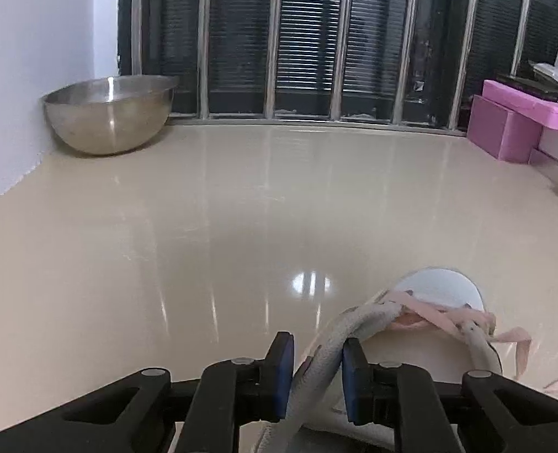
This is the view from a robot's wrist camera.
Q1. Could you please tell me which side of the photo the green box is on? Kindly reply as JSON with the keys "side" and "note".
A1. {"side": "right", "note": "The box is pink, not green."}

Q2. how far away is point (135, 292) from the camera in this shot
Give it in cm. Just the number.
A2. 31.7

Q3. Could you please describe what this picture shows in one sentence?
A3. A black gripper is near a pale, rounded object with pinkish strips on a glossy beige surface, with a metal bowl, a pink box and a barred window further back.

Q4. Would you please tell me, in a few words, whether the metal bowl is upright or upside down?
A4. Upright

